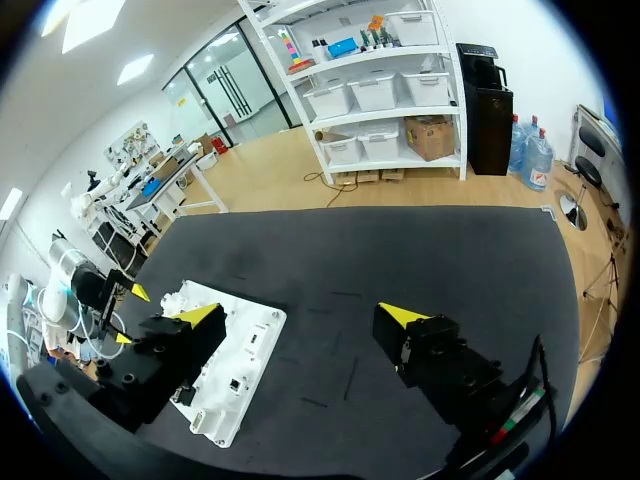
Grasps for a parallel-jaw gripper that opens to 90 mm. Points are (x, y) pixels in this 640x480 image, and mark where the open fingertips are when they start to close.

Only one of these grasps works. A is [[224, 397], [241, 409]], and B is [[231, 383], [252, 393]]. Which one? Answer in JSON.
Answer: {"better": "B", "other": "misses"}

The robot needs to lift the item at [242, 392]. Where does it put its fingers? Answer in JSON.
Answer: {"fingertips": [[225, 381], [260, 393]]}

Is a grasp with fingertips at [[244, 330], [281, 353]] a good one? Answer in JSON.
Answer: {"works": true}

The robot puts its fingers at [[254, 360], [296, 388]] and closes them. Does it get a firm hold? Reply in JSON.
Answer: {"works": false, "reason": "finger_hits_object"}

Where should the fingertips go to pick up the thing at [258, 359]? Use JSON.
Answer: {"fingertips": [[247, 364], [273, 318]]}

